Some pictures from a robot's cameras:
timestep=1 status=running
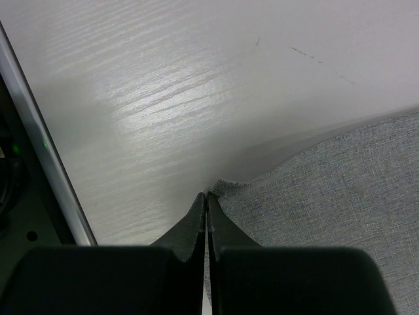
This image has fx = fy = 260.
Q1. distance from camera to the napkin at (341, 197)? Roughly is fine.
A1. 156 millimetres.

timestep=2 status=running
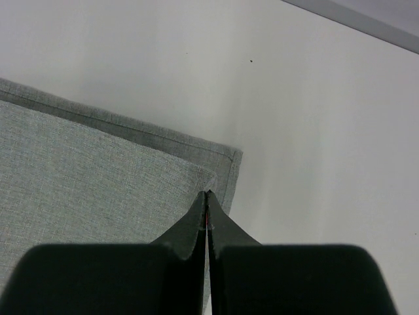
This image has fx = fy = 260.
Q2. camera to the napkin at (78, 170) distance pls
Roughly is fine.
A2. 226 millimetres.

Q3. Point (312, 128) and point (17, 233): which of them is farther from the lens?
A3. Point (312, 128).

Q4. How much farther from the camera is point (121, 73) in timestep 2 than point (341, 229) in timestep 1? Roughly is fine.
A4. 82 millimetres.

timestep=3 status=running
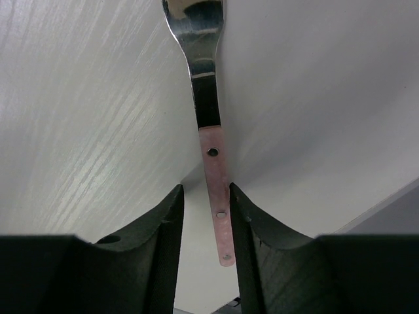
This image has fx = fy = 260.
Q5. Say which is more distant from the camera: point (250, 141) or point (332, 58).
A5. Point (250, 141).

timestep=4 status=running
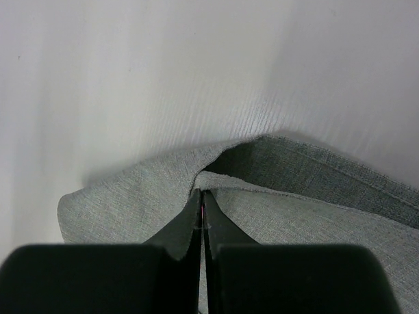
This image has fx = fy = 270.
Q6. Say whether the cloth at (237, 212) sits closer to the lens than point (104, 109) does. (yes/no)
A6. Yes.

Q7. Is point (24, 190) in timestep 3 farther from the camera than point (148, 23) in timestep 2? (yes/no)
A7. No.

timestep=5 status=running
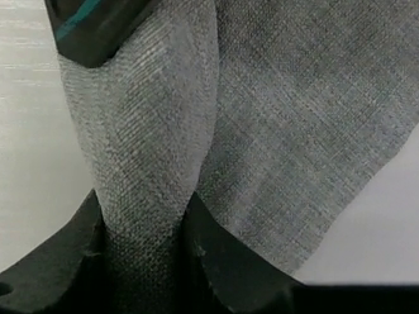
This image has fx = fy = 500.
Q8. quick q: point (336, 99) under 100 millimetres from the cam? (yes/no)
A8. No.

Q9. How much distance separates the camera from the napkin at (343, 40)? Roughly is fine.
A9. 160 millimetres.

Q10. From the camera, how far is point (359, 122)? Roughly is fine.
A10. 168 millimetres.

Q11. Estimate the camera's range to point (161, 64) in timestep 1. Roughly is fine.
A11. 148 millimetres.

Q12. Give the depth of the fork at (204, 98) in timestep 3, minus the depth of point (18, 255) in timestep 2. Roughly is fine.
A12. -104 millimetres.

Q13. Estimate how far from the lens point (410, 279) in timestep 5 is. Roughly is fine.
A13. 193 millimetres.

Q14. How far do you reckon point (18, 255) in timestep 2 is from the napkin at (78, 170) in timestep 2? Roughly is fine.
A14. 86 millimetres.

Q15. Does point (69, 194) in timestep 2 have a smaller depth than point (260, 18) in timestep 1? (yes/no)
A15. No.

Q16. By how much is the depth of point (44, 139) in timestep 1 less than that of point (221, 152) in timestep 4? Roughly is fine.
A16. 30 millimetres.

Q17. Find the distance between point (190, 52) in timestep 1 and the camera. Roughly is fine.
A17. 147 millimetres.

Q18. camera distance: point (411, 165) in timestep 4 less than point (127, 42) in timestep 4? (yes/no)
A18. Yes.

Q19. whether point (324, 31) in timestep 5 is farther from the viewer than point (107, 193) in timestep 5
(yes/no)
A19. Yes.

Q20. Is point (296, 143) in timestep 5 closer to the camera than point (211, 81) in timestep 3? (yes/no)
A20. No.

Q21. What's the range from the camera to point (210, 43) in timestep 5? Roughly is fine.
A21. 121 millimetres.

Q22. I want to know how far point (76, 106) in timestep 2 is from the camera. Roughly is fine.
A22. 230 millimetres.

